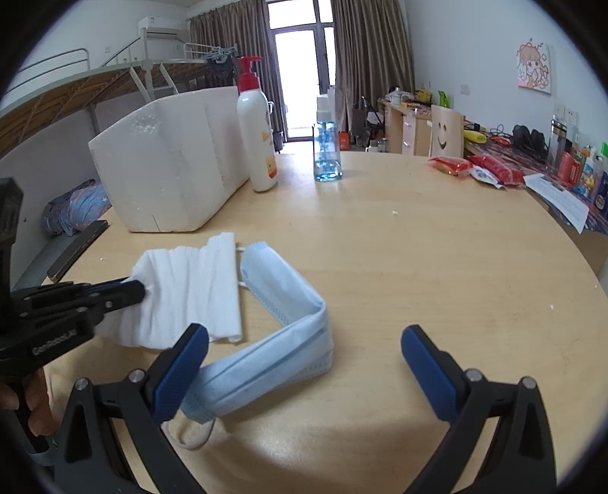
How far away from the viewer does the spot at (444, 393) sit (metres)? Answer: Around 0.063 m.
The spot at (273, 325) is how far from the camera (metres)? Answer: Roughly 0.153 m from the viewpoint.
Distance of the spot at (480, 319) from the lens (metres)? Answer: It's 0.133 m away.
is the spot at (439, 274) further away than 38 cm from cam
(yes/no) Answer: no
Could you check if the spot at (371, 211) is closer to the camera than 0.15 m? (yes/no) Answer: no
